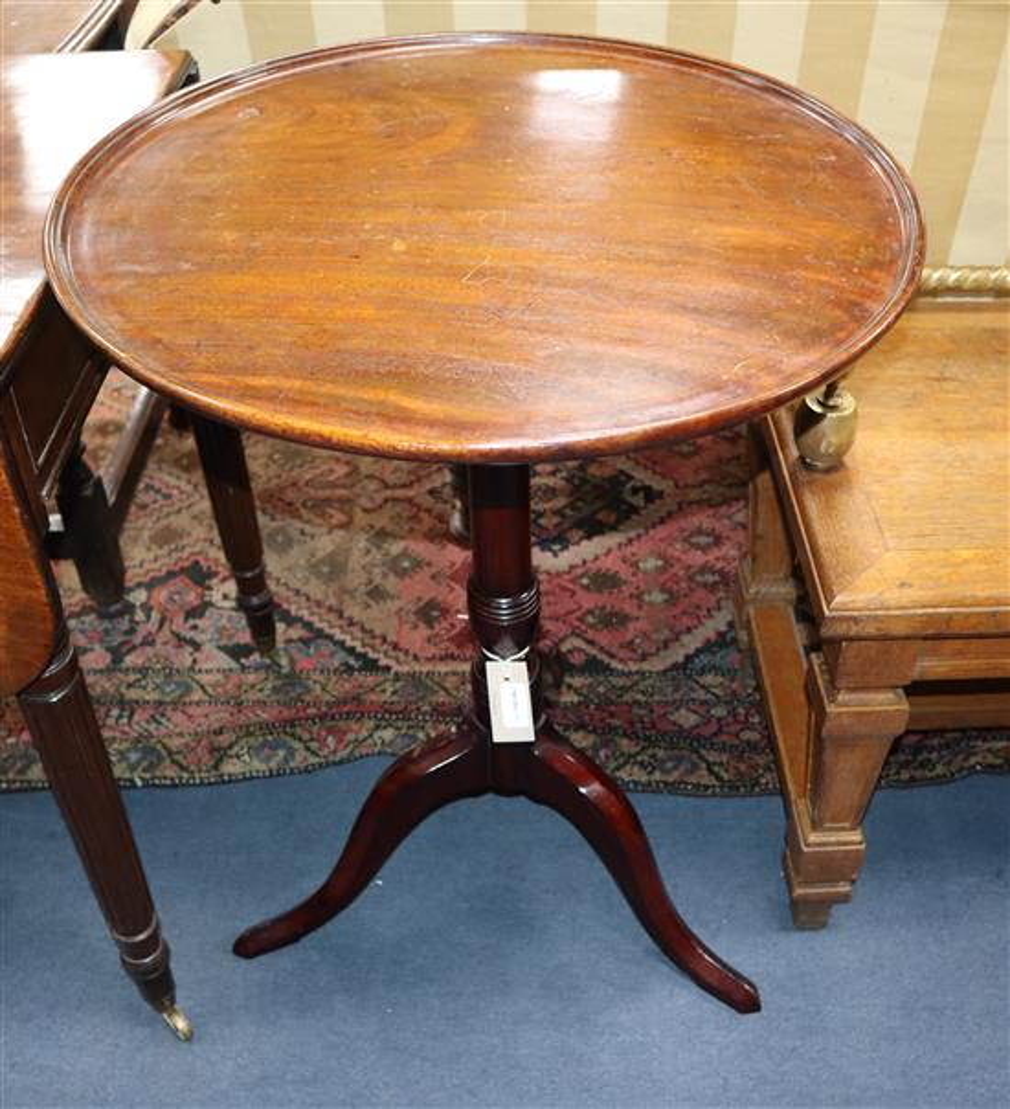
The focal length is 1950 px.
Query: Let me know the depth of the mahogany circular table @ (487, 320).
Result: Approximately 1.41 m.
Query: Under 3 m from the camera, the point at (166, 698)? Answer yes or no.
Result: yes
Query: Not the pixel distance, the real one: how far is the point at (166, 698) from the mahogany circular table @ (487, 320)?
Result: About 0.86 m, straight-line.
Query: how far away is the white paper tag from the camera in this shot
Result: Its depth is about 1.68 m.
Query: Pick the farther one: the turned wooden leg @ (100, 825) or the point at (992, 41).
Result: The more distant is the point at (992, 41).
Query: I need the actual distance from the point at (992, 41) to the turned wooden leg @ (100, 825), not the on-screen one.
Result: My estimate is 1.16 m.
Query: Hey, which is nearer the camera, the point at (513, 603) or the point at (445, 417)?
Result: the point at (445, 417)
